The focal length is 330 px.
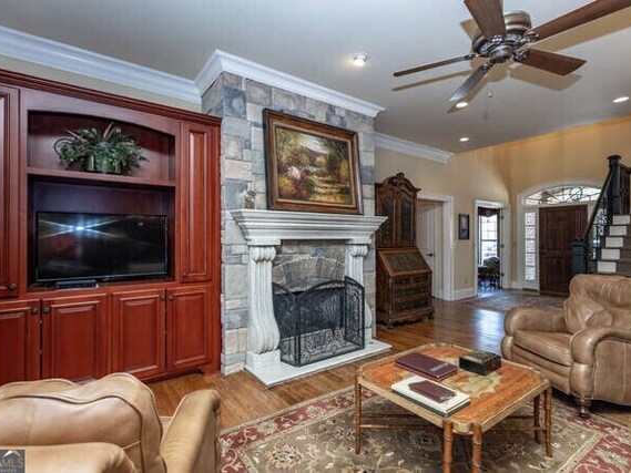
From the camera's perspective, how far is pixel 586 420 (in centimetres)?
234

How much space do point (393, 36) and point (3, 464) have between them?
3177 millimetres

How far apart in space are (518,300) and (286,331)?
211 inches

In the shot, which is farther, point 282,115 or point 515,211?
point 515,211

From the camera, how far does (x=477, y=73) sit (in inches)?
94.2

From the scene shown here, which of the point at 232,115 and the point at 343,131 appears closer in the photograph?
the point at 232,115

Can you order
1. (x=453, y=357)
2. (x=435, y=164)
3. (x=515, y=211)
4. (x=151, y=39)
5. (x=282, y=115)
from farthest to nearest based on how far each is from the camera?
(x=515, y=211), (x=435, y=164), (x=282, y=115), (x=151, y=39), (x=453, y=357)

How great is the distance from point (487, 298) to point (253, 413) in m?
5.87

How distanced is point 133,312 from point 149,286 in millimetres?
242

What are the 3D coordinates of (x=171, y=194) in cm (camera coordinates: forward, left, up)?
(319, 139, 41)

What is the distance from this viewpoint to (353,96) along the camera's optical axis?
151 inches

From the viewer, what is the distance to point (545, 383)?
1.91m

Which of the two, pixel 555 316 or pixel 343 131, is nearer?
pixel 555 316

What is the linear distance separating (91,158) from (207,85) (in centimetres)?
133

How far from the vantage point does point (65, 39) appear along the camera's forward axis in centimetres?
270

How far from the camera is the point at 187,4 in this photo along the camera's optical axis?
232 centimetres

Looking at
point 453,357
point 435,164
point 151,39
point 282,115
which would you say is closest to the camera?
point 453,357

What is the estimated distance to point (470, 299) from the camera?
21.9ft

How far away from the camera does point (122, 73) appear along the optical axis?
3.14 metres

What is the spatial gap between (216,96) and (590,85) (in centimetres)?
389

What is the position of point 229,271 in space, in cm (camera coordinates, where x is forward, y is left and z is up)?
(313, 82, -33)

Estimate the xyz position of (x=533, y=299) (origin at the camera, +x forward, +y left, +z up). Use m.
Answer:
(6.83, -4.41, -1.28)

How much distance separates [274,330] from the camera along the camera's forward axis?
3227 mm
